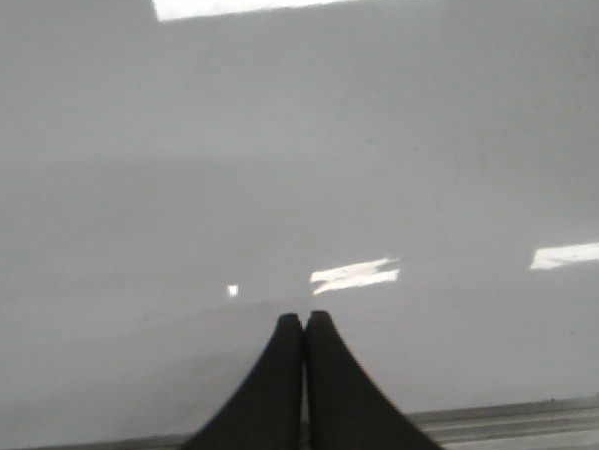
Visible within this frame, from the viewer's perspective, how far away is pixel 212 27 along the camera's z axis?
16.9 centimetres

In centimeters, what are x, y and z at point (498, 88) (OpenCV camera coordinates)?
(6.9, -4.8, 17.0)

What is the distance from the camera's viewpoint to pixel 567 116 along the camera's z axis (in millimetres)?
170

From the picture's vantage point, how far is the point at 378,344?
16.6 cm

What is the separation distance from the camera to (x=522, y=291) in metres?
0.168

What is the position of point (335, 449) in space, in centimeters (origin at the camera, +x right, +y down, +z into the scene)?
(0.5, 2.9, 6.4)

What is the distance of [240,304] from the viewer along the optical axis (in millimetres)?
167

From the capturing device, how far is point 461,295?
16.8 centimetres

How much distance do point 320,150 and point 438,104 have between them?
0.044m

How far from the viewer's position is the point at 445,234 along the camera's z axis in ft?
0.554

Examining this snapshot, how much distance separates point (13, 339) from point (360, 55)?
0.498 feet

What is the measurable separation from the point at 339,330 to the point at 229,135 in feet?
0.253

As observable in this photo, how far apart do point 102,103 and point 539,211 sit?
155mm

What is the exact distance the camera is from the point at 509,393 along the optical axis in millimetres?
163

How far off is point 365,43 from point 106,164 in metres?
0.099

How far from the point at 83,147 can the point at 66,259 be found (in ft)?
0.126

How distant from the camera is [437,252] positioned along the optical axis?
0.553 ft

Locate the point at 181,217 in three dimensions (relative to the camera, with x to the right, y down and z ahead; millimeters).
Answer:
(-41, -3, 168)
